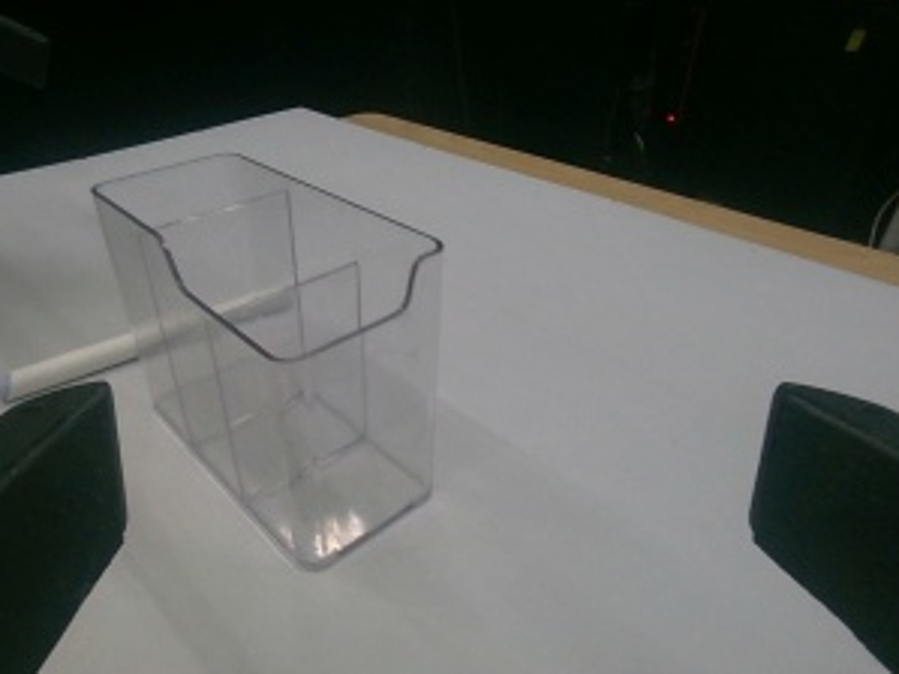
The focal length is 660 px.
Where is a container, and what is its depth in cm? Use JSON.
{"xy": [302, 437], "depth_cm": 18.4}
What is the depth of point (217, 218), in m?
0.241
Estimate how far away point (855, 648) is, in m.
0.191
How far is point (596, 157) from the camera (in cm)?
185.1
